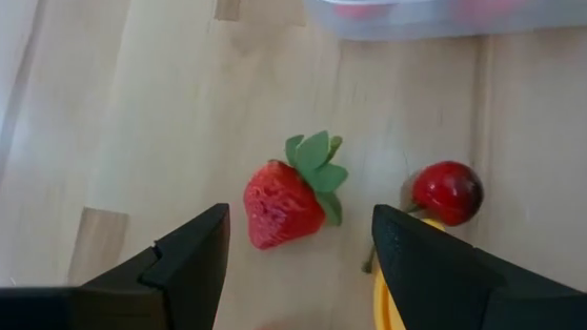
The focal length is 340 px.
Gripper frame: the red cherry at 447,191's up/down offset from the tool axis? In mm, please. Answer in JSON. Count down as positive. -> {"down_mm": -1}
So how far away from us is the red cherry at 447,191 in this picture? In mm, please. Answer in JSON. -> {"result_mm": 126}
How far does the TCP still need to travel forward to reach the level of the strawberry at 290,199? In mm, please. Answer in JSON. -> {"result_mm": 15}
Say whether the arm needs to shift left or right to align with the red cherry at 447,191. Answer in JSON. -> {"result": "right"}
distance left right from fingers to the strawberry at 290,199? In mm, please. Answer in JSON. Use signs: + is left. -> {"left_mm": 3}
